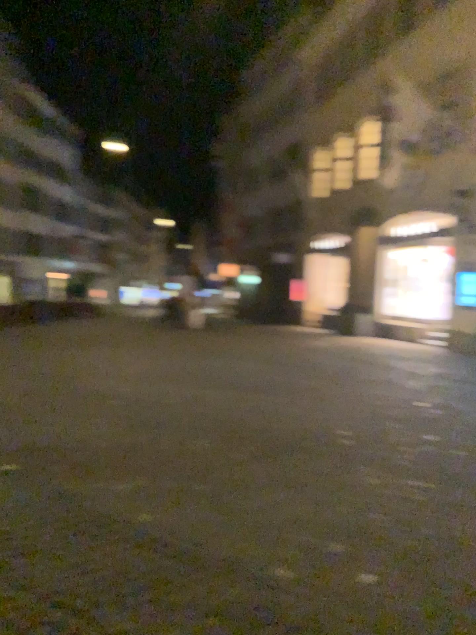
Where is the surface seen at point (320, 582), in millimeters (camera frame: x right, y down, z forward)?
(422, 1389, 2736)

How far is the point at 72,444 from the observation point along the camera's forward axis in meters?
4.80

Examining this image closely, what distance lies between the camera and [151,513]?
3.49 meters

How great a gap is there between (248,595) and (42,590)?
1012mm

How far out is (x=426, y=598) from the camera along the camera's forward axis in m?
2.64

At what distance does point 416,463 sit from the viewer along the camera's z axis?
449 cm

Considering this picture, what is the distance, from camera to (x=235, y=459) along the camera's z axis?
179 inches

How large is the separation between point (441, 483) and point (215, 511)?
1.77 meters

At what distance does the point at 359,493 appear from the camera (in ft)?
12.7

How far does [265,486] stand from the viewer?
13.0 feet

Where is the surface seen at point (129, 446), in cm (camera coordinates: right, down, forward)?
(-96, 121, 477)

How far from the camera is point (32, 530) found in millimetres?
3258

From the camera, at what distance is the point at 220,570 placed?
2830 millimetres

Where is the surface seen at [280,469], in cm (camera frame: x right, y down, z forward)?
(35, 128, 433)
